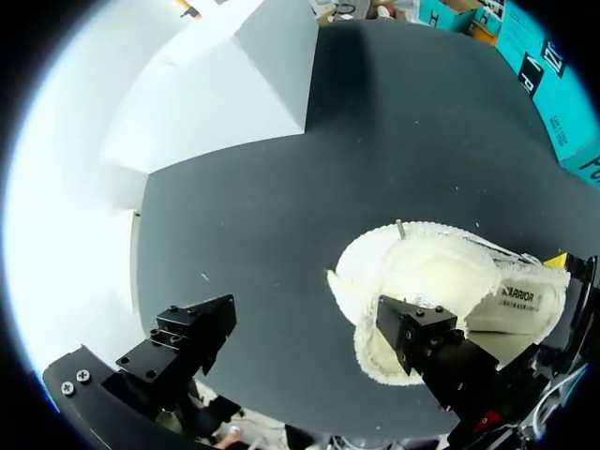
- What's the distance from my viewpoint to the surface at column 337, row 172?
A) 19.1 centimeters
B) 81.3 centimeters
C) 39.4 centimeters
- A
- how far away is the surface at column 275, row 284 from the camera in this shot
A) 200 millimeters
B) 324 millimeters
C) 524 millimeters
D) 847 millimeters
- A
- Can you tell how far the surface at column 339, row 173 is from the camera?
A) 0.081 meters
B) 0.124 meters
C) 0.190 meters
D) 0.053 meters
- C
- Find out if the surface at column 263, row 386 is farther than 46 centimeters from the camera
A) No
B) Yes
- A
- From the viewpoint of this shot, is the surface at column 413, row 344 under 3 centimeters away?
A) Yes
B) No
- B
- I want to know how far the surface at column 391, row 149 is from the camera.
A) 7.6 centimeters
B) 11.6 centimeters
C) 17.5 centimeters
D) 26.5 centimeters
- C
